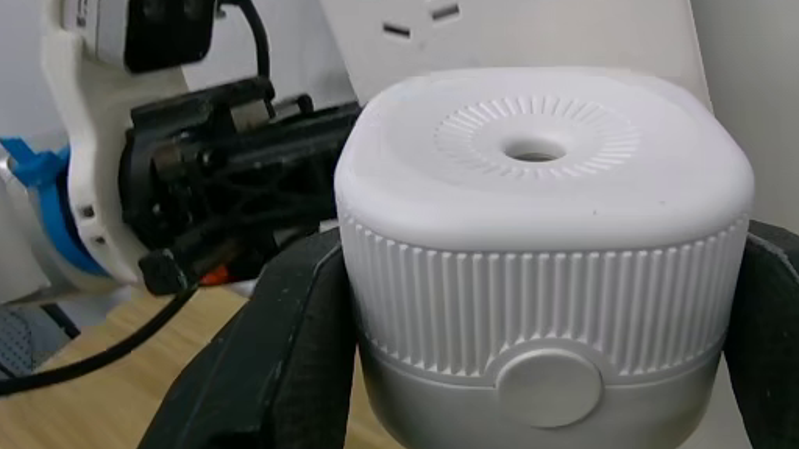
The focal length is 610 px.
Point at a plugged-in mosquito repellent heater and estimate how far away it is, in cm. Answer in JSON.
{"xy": [545, 222], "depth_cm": 6.7}
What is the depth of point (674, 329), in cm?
7.3
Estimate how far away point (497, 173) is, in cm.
7.6
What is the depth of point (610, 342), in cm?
7.2
